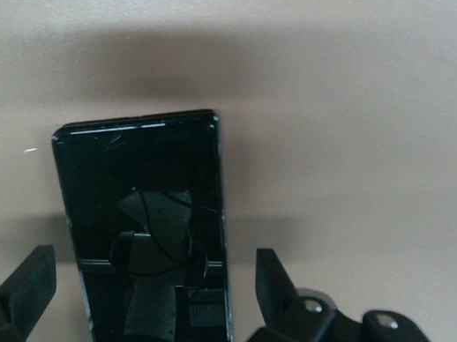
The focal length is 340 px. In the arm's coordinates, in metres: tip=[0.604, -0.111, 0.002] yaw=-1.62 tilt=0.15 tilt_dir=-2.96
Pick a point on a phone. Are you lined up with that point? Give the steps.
Phone: at (144, 201)
Where the gripper would land: (158, 255)
Offset right in the picture ≈ -0.006 m
Offset up in the picture ≈ 0.033 m
Picture right, in the arm's axes = (cos(yaw), sin(yaw)) = (cos(-1.62), sin(-1.62)) = (-0.049, -0.999)
Picture up, in the arm's axes = (-sin(yaw), cos(yaw)) = (0.999, -0.049)
Move = offset right × picture right + offset up × picture up = -0.006 × (-0.049, -0.999) + 0.033 × (0.999, -0.049) = (0.033, 0.004) m
Target = tip + move = (0.604, -0.111) + (0.033, 0.004) = (0.637, -0.107) m
Distance to move = √(0.033² + 0.004²) = 0.033 m
Lined up (within 0.02 m)? 0.033 ≥ 0.02, so no
